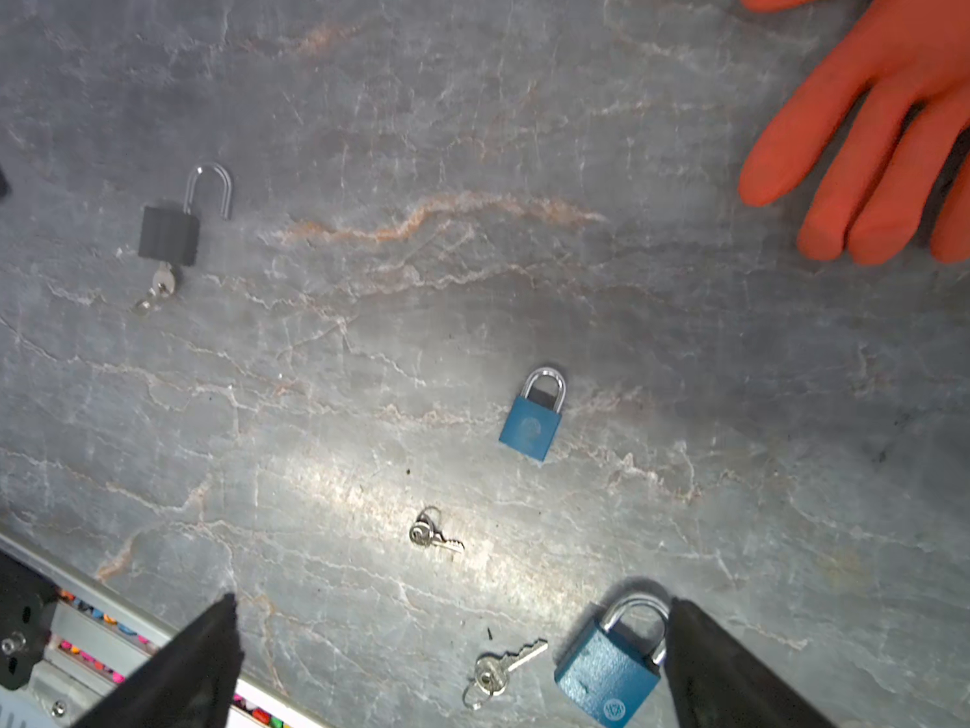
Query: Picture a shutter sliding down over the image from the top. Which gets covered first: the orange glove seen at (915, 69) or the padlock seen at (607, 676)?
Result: The orange glove.
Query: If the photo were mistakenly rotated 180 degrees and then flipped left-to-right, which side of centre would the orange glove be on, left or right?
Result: Right.
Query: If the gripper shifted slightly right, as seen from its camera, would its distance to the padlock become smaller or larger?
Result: Smaller.
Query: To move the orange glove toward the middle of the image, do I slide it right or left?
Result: Left.
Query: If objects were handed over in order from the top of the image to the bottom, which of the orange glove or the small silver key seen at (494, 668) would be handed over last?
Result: The small silver key.
